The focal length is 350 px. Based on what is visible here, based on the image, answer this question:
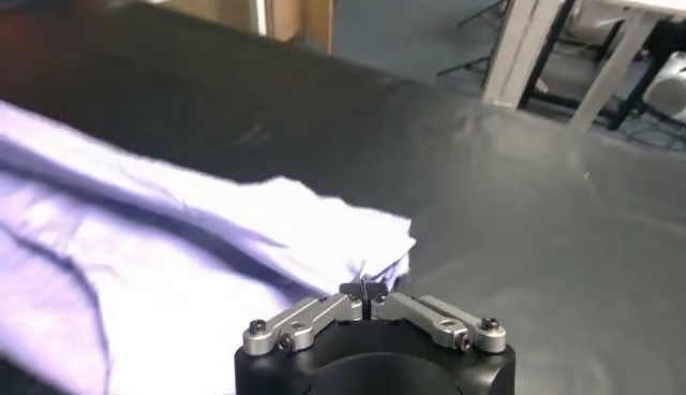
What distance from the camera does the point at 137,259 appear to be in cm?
28.1

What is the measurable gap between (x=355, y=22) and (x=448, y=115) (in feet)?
9.350

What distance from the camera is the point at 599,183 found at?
39.0cm

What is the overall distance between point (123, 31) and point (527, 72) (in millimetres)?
1057

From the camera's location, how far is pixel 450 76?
2335mm

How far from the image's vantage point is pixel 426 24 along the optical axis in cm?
300.9

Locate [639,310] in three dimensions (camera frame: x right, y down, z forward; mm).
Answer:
(238, 86, 283)

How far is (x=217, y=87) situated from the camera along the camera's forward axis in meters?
0.476

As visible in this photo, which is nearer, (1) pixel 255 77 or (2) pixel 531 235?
(2) pixel 531 235

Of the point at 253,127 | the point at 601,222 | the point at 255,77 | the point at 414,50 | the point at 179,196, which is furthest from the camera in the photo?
the point at 414,50

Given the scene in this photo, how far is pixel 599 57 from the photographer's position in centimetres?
267.9

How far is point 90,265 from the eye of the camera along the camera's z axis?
0.885 ft

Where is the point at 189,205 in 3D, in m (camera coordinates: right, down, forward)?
(-0.125, 0.001, 0.281)

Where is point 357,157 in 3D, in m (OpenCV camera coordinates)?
(0.014, -0.052, 0.394)

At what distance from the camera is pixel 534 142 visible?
43.6cm

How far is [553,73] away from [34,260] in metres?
2.941

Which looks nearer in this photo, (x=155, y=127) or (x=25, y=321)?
(x=25, y=321)

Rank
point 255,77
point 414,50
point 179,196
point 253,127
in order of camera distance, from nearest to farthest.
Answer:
point 179,196 → point 253,127 → point 255,77 → point 414,50

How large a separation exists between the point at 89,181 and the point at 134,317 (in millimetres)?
134

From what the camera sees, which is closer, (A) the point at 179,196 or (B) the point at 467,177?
(A) the point at 179,196

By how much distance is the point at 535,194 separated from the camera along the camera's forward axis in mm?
371

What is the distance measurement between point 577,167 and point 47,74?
0.685m

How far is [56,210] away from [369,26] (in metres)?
3.001
